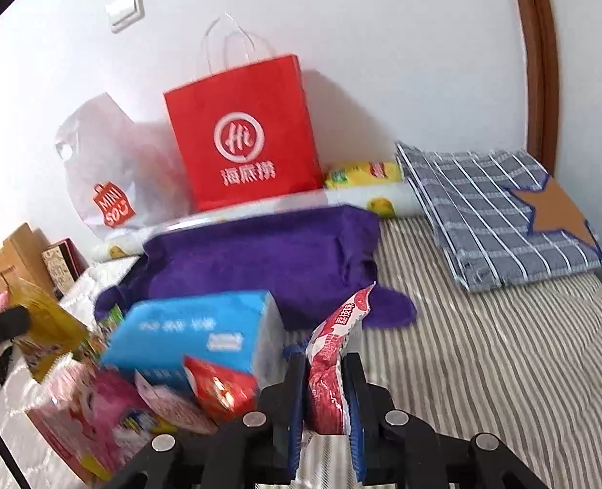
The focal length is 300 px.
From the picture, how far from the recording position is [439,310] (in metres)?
0.264

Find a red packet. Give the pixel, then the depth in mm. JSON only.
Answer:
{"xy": [219, 388], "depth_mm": 163}

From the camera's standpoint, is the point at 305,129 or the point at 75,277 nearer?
the point at 305,129

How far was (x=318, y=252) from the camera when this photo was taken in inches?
15.10

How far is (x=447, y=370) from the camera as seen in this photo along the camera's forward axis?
8.01 inches

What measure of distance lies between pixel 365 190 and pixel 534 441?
393mm

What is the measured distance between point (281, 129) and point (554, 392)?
47.6cm

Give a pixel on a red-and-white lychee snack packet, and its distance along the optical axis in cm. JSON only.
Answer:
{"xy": [333, 366], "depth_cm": 9.5}

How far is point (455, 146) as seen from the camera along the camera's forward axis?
52.1 cm

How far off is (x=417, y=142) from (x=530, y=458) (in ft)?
1.799

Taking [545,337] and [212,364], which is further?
[545,337]

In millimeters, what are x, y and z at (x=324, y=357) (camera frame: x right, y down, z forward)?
(8, 40, 100)

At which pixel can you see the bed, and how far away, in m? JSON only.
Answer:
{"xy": [545, 376], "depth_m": 0.165}

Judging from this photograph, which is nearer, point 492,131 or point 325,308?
point 325,308

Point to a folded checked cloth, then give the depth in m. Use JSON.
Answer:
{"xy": [497, 212], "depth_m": 0.345}

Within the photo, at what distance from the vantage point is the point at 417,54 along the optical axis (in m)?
0.437

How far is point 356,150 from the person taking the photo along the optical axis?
558 mm

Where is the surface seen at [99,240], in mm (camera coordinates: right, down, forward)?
(-442, -24, 542)

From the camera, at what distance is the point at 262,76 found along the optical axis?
0.395 m

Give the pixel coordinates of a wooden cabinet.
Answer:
(5,260)

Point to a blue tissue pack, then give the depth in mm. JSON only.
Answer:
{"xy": [203, 332], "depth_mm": 212}

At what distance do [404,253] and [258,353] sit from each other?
0.797 feet

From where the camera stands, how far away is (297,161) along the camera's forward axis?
466 millimetres
